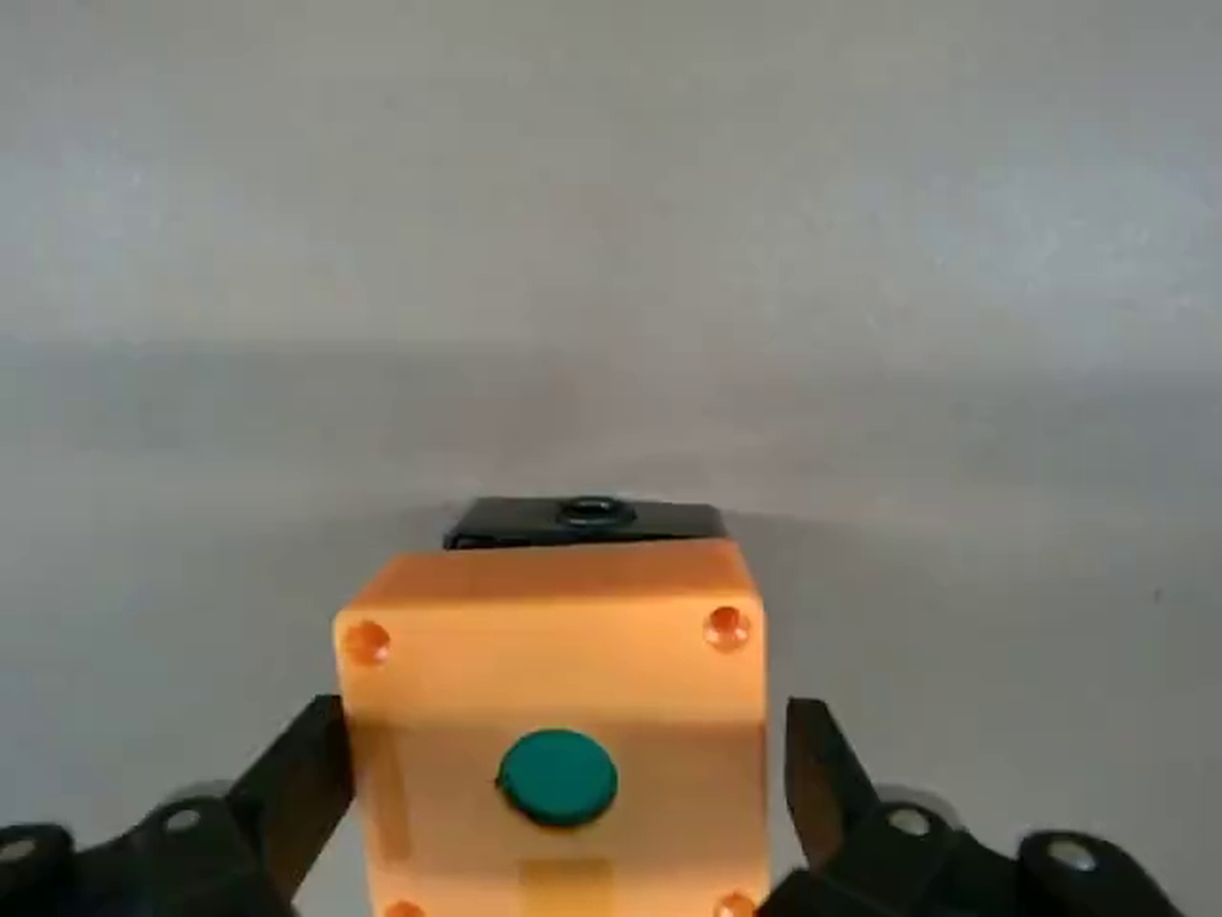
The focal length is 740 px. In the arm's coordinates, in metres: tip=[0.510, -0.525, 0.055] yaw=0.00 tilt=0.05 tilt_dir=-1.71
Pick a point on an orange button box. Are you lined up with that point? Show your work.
Orange button box: pixel (556, 736)
Spot straight below the gripper: (575, 709)
Error right in the picture ≈ -0.002 m
Error up in the picture ≈ 0.008 m, after correcting for the viewing angle (in raw pixels, the point is below the landing spot)
Picture right, in the arm's axes = (cos(yaw), sin(yaw)) = (cos(0.00), sin(0.00)) = (1.000, 0.000)
Picture up, in the arm's axes = (-sin(yaw), cos(yaw)) = (0.000, 1.000)
Move = error right × picture right + error up × picture up = -0.002 × (1.000, 0.000) + 0.008 × (0.000, 1.000) = (-0.002, 0.008) m
Target = tip + move = (0.510, -0.525) + (-0.002, 0.008) = (0.508, -0.517) m
Distance to move = √((-0.002)² + 0.008²) = 0.008 m
Lined up (within 0.02 m)? 0.008 < 0.02, so yes
